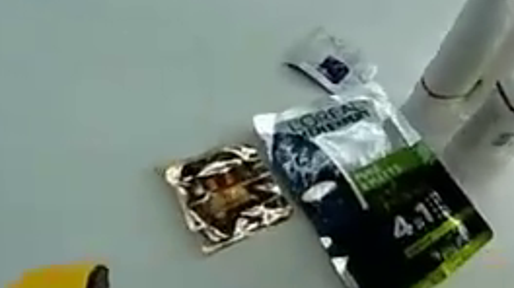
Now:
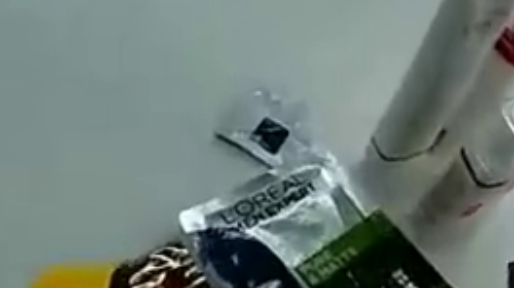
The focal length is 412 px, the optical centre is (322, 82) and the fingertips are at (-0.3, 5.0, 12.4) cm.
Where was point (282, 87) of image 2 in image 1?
[342, 38]
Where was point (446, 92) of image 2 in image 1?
[484, 48]
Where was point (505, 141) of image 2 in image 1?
out of view
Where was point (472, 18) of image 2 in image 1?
out of view
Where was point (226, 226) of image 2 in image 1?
[292, 133]
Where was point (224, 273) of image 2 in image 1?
[288, 169]
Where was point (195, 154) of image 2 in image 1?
[263, 77]
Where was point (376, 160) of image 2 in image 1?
[422, 98]
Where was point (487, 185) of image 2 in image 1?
out of view
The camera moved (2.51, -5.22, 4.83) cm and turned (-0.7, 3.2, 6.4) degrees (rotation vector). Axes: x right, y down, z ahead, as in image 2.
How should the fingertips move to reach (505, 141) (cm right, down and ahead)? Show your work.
In image 1: out of view, so can't triangulate
Depth by eye ≈ 18.9 cm
Right of the camera ≈ 9.1 cm
Down from the camera ≈ 2.9 cm
Offset = (right, down, depth) - fingertips = (9.1, 2.9, 18.9) - (-0.3, 5.0, 12.4) = (9.4, -2.1, 6.5) cm
Between the fingers? no
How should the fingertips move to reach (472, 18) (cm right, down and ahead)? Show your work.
In image 1: out of view, so can't triangulate
Depth by eye ≈ 18.5 cm
Right of the camera ≈ 7.1 cm
Down from the camera ≈ -3.0 cm
Offset = (right, down, depth) - fingertips = (7.1, -3.0, 18.5) - (-0.3, 5.0, 12.4) = (7.4, -8.0, 6.1) cm
Between the fingers? no
